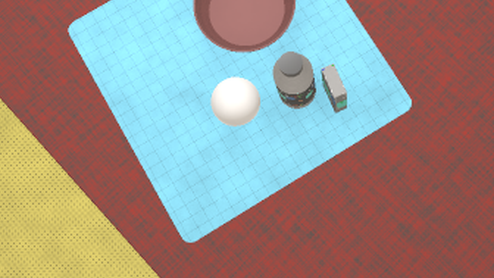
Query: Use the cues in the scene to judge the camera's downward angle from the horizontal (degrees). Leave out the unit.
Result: 77
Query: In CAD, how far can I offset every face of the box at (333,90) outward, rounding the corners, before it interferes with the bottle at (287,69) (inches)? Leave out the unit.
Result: 0.4
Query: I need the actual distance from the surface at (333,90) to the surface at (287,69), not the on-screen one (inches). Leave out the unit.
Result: 3.0
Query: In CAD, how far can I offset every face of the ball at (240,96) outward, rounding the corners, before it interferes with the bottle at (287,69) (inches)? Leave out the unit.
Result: 1.0
